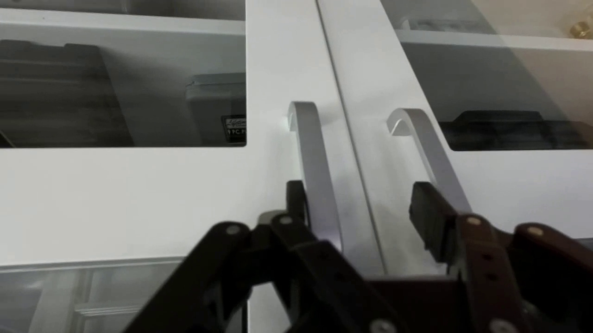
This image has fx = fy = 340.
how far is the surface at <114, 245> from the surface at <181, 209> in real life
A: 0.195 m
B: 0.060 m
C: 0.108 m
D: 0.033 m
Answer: D
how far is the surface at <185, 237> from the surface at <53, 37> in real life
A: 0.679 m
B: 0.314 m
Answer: B
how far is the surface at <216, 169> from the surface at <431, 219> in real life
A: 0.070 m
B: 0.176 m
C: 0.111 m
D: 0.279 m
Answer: C
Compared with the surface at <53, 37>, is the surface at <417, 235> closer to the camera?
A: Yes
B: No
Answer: A
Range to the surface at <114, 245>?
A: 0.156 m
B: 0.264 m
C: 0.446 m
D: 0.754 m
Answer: A
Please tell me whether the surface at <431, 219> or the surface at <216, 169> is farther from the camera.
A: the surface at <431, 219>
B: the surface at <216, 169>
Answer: B
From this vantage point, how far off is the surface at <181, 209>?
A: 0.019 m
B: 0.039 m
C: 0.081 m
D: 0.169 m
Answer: D
